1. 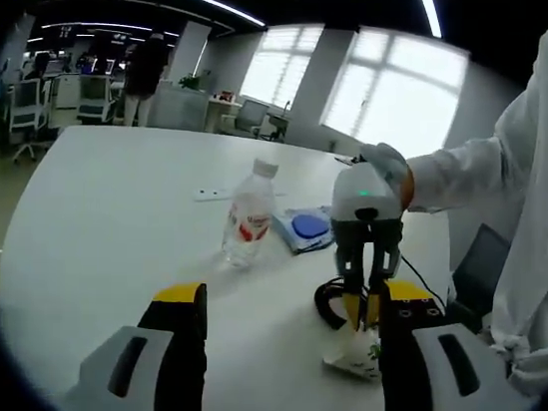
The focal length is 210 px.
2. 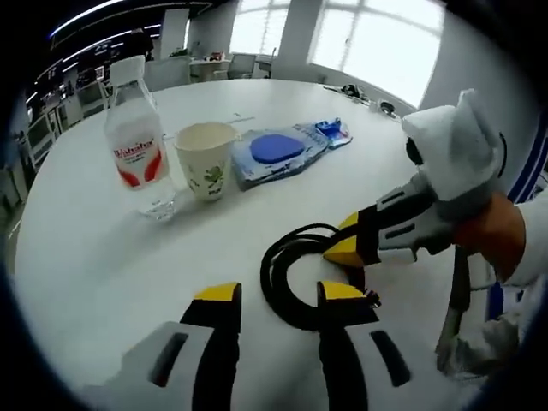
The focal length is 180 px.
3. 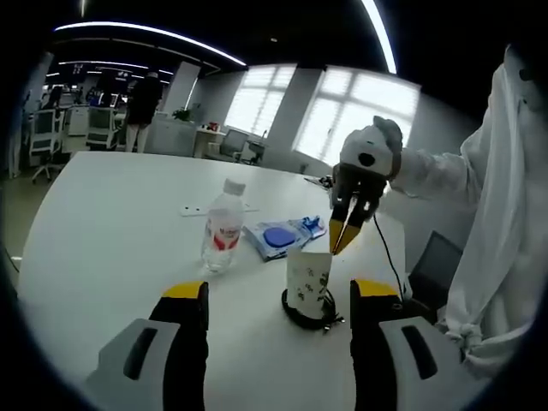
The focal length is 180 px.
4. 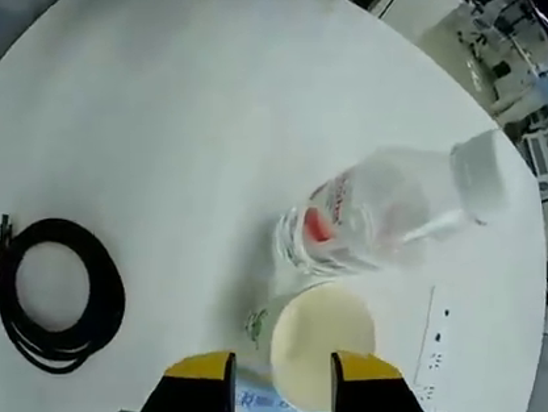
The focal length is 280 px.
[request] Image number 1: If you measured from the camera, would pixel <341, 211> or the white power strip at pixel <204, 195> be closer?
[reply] Pixel <341, 211>
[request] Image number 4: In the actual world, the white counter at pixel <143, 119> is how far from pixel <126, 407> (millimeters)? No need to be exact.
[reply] 229 mm
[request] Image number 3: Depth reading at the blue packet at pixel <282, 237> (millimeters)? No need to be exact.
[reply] 491 mm
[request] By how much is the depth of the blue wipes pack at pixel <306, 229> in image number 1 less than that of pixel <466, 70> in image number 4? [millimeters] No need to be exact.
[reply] 2081 mm
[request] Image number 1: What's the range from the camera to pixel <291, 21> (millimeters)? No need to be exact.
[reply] 2946 mm
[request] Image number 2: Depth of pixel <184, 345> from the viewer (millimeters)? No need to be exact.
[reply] 45 mm
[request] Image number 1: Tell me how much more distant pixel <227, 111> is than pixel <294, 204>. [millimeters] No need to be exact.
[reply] 2646 mm
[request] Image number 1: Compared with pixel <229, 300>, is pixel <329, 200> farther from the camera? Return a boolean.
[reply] True
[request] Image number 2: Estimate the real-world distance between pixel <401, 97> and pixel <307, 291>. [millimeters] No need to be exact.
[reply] 2352 mm
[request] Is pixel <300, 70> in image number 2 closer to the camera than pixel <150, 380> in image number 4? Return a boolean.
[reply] False
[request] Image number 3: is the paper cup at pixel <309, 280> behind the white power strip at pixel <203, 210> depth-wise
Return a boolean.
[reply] False
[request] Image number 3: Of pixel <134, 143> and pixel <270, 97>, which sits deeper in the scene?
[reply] Pixel <270, 97>
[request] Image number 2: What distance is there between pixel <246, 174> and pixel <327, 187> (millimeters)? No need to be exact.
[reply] 126 mm
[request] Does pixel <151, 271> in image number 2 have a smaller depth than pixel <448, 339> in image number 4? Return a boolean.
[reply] True
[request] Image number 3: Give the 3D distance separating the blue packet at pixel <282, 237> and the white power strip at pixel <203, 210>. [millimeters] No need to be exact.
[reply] 240 mm
